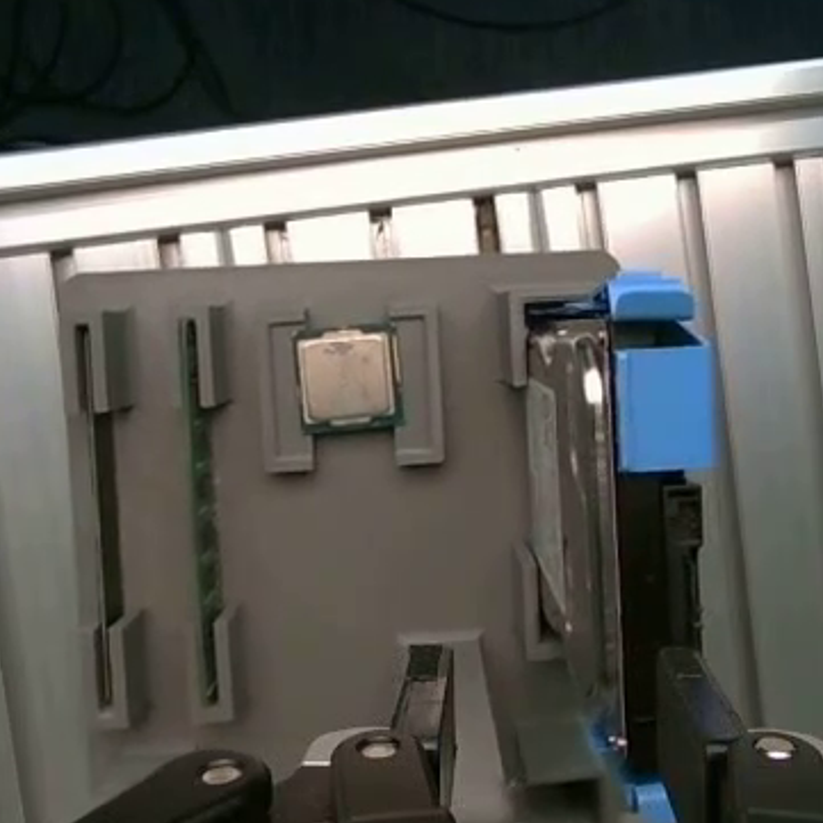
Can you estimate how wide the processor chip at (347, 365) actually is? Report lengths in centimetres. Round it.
3 centimetres.
